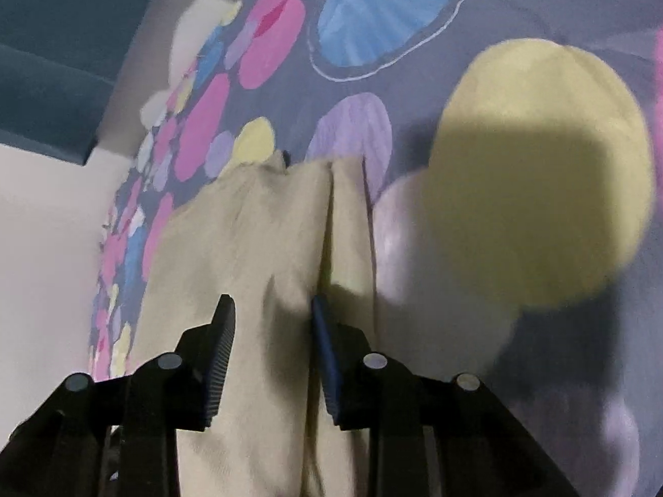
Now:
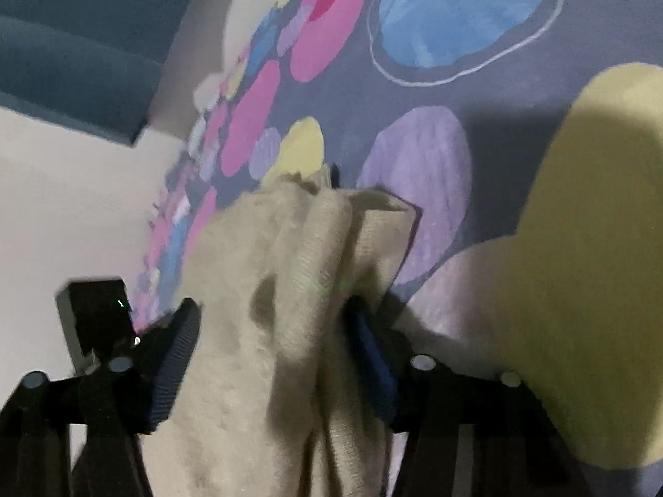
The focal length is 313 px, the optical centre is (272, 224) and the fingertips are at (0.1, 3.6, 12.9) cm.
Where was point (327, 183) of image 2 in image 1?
[282, 164]
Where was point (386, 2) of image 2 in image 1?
[324, 17]
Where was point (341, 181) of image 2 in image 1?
[292, 161]
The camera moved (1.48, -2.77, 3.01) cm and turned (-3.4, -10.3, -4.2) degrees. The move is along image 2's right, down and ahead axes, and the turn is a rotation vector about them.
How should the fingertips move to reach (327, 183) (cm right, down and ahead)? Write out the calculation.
Same point in image 1: (282, 164)
Lens distortion: small
With the camera's turn undone = (282, 164) rotated by (3.4, 10.3, 4.2) degrees = (345, 146)
Disparity in y = 146 - 183 = -37 px
Pixels from centre = 146 - 224 = -78 px
Depth = (focal length × move down - pixels from centre × move ahead) / disparity = (313 × (-2.77) - (-78) × 3.01) / (-37) = (-867.01 - (-234.78)) / (-37) = -632.23 / (-37) = 17.1 cm
Right of the camera = (x - centre x) × depth / focal length = (327 - 272) × 17.1 / 313 = 3.0 cm
Down from the camera = (y - centre y) × depth / focal length = (183 - 224) × 17.1 / 313 = -2.2 cm
Offset = (right, down, depth) - fingertips = (3.0, -2.2, 17.1) - (0.1, 3.6, 12.9) = (2.9, -5.8, 4.2) cm
Between the fingers? no
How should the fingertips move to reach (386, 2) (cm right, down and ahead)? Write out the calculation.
Same point in image 1: (324, 17)
Lens distortion: too large to triangulate
Estimated depth ≈ 16.1 cm
Right of the camera ≈ 7.7 cm
Down from the camera ≈ -15.0 cm
Offset = (right, down, depth) - fingertips = (7.7, -15.0, 16.1) - (0.1, 3.6, 12.9) = (7.6, -18.6, 3.2) cm
Between the fingers? no
